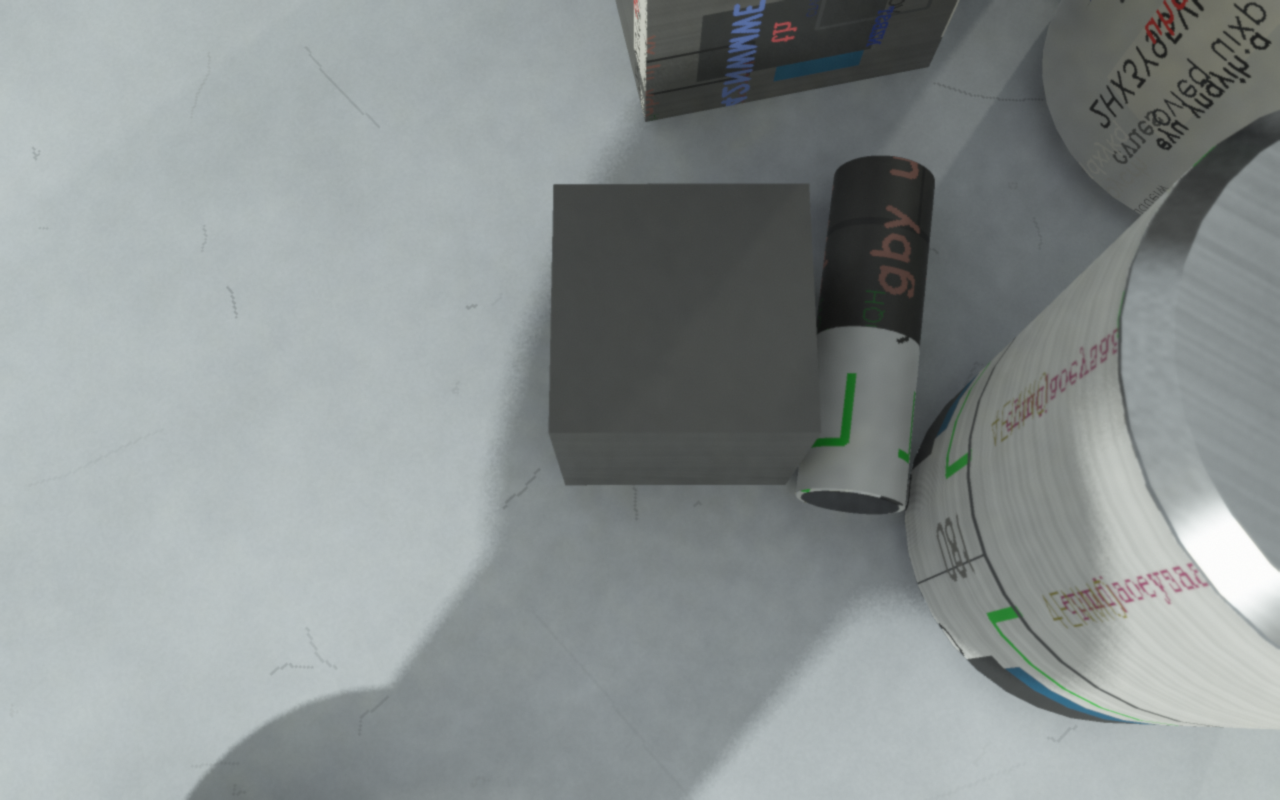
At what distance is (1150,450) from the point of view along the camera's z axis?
11.8 centimetres

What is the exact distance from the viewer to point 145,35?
0.253m

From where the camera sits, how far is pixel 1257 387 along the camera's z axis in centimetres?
11.7

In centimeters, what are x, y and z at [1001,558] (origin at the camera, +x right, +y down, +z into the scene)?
(5.5, 2.4, 16.8)

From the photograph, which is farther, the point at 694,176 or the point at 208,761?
the point at 694,176

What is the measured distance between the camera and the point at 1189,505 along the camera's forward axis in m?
0.116

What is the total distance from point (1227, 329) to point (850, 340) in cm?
9.7

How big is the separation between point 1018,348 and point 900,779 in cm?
9.1

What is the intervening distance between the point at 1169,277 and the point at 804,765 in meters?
0.126

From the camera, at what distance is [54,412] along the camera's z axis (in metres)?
0.229

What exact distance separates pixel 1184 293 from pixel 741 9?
12.0 cm

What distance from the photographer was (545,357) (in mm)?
233

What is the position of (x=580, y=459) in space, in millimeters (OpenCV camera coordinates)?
(-11, 11, 202)

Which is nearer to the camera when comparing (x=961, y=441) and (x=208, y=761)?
(x=961, y=441)

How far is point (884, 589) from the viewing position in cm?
22.0

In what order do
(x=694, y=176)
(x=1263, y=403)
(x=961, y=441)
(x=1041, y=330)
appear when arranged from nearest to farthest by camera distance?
(x=1263, y=403) < (x=1041, y=330) < (x=961, y=441) < (x=694, y=176)

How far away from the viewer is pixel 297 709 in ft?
0.701

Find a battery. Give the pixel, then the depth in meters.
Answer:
(869, 335), 0.212 meters
